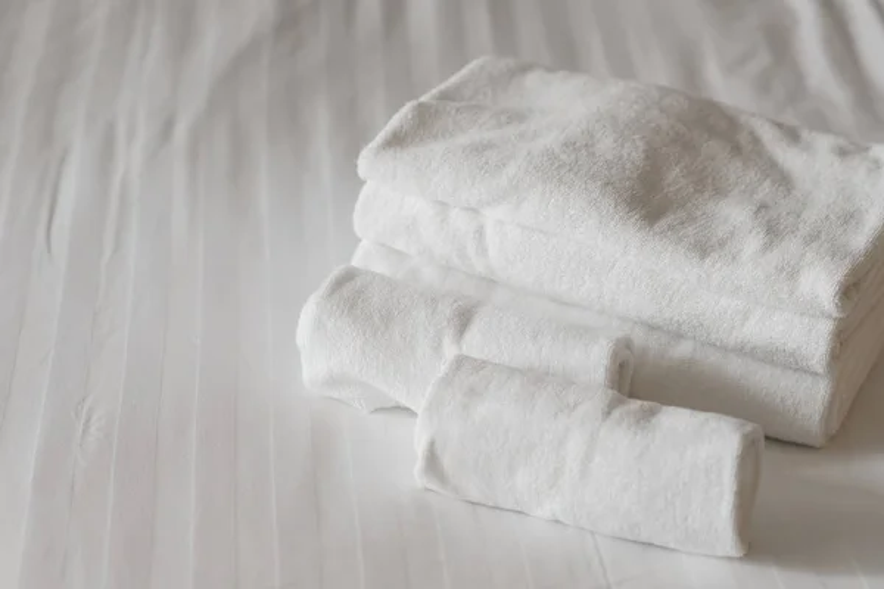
[INFO] the rolled towel at (590, 457) camera distance (m): 1.19
[INFO] camera range to the spot at (386, 418) (m): 1.33
[INFO] the spot at (140, 296) range from camera (m): 1.43
[INFO] farther from lens, the terry cloth towel at (597, 280) or the spot at (43, 205): spot at (43, 205)
[INFO] camera depth of the spot at (604, 103) (m): 1.39
